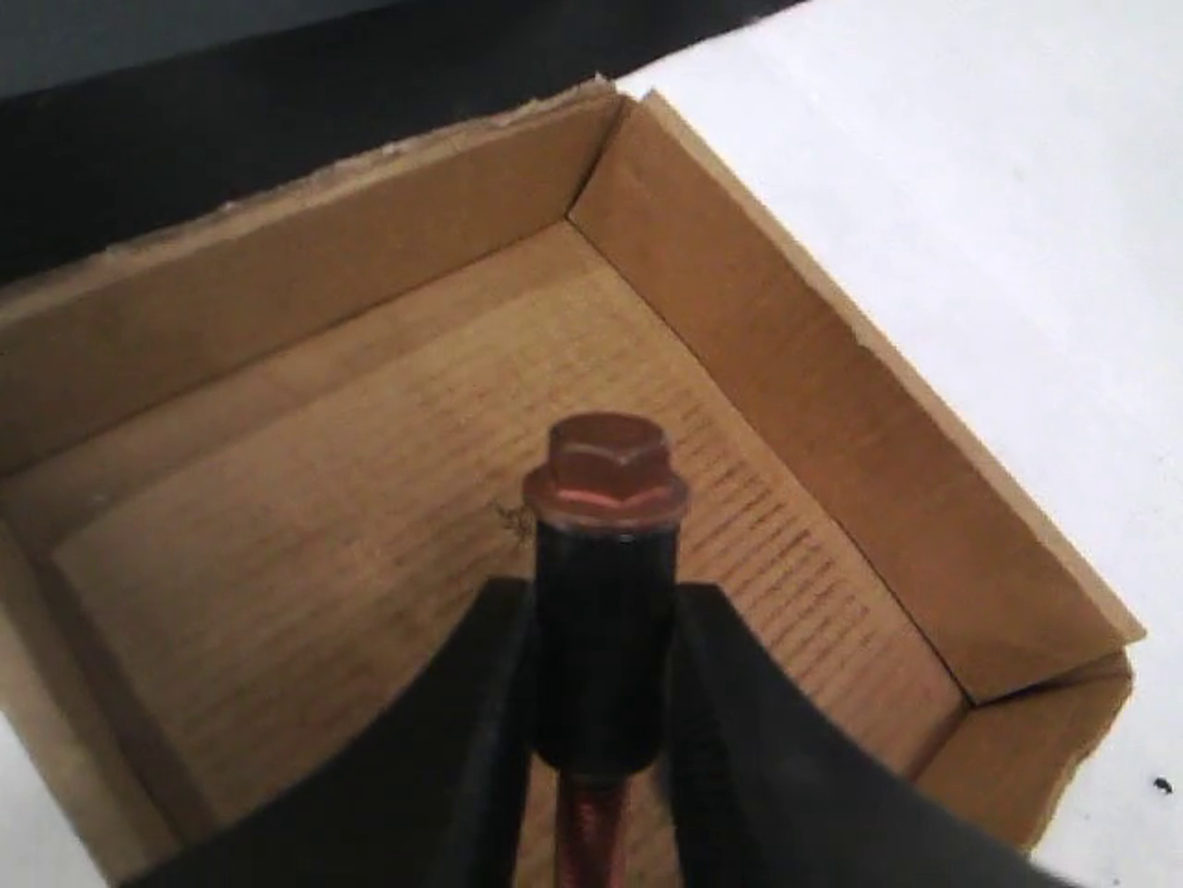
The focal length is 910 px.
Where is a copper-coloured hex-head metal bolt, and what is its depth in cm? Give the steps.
Pixel: (605, 480)
Edges: (531, 472), (673, 472)
Size in pixels = 673 - 531 = 142 px
Actual size: about 1.7 cm
Depth = focal length * actual size / size in pixels = 910 * 1.7 / 142 = 10.9 cm
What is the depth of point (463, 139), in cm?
17.2
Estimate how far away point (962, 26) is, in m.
0.330
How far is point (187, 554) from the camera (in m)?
0.158
